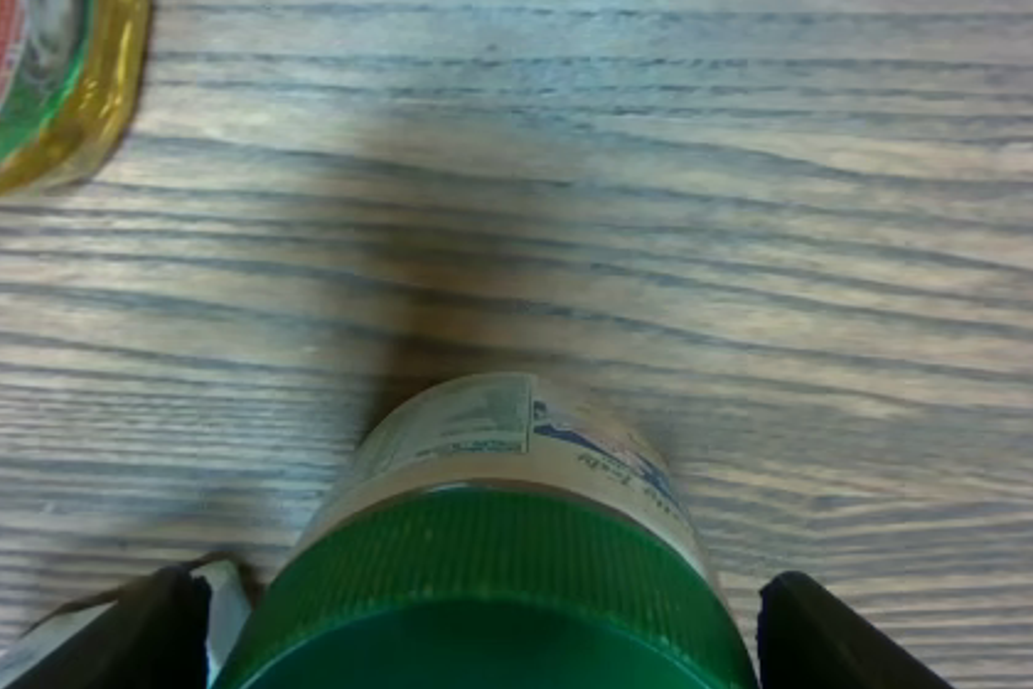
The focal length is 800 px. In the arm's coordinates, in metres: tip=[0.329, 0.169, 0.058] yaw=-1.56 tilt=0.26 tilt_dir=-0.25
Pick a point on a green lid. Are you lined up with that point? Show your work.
Green lid: at (488, 633)
Going straight down, the gripper lands at: (503, 613)
Offset right in the picture ≈ -0.003 m
Offset up in the picture ≈ 0.011 m, ignoring height (the point only appears below the landing spot because of the viewpoint)
Picture right, in the arm's axes = (cos(yaw), sin(yaw)) = (cos(-1.56), sin(-1.56)) = (0.011, -1.000)
Picture up, in the arm's axes = (-sin(yaw), cos(yaw)) = (1.000, 0.011)
Move = offset right · picture right + offset up · picture up = -0.003 · (0.011, -1.000) + 0.011 · (1.000, 0.011) = (0.011, 0.003) m
Target = tip + move = (0.329, 0.169) + (0.011, 0.003) = (0.340, 0.172) m
Distance to move = √(0.011² + 0.003²) = 0.011 m
Lined up (within 0.02 m)? 0.011 < 0.02, so yes
